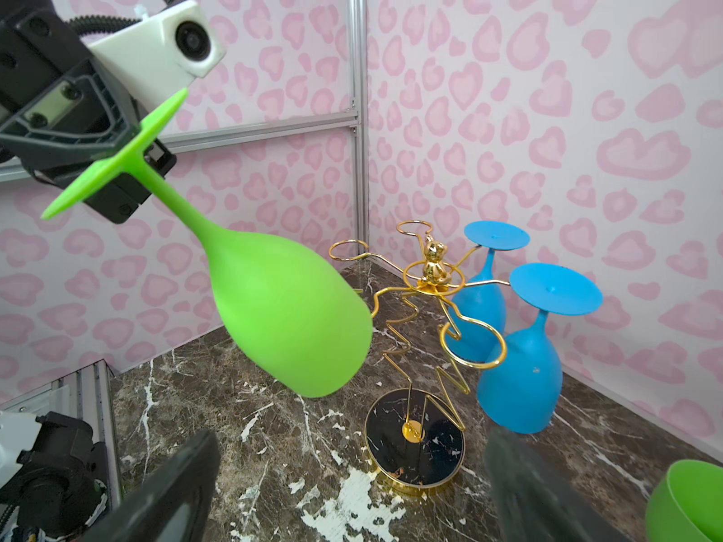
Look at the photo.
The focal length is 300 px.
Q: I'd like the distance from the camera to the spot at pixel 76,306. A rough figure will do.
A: approx. 58 cm
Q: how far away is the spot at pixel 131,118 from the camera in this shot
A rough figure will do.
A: approx. 15 cm
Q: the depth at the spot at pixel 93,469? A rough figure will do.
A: approx. 45 cm
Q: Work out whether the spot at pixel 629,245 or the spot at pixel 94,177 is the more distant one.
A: the spot at pixel 629,245
